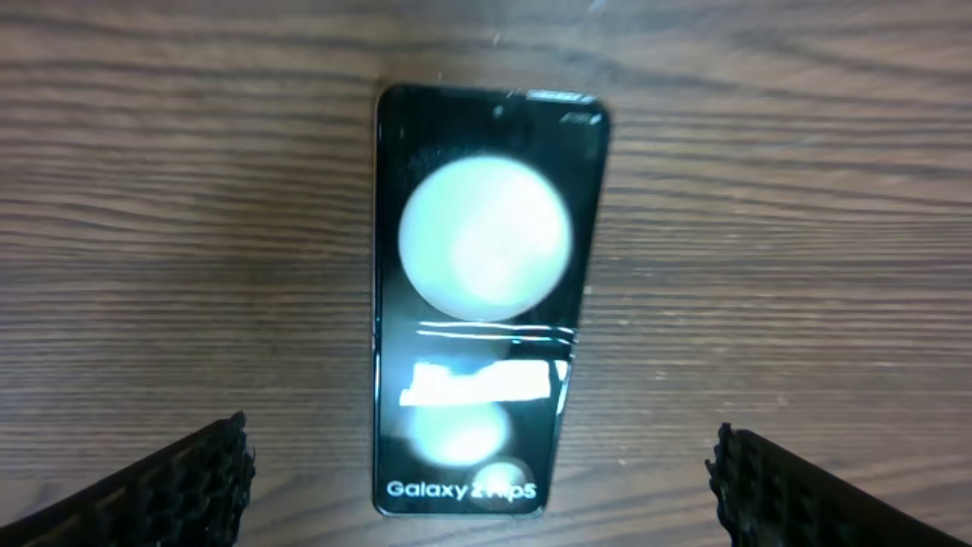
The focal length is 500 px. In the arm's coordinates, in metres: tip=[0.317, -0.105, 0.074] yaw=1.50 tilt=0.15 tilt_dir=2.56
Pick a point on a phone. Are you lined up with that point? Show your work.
Phone: pixel (486, 304)
Spot straight below the gripper: (468, 302)
Error right in the picture: about 0.006 m
Error up in the picture: about -0.001 m
Picture right, in the arm's axes = (cos(yaw), sin(yaw)) = (cos(1.50), sin(1.50)) = (0.071, 0.997)
Picture up, in the arm's axes = (-sin(yaw), cos(yaw)) = (-0.997, 0.071)
Move = error right * picture right + error up * picture up = 0.006 * (0.071, 0.997) + (-0.001) * (-0.997, 0.071) = (0.001, 0.006) m
New position = tip + move = (0.317, -0.105) + (0.001, 0.006) = (0.318, -0.099) m
Distance to move = sqrt(0.001^2 + 0.006^2) = 0.006 m
Lined up (within 0.02 m)? 0.006 < 0.02, so yes
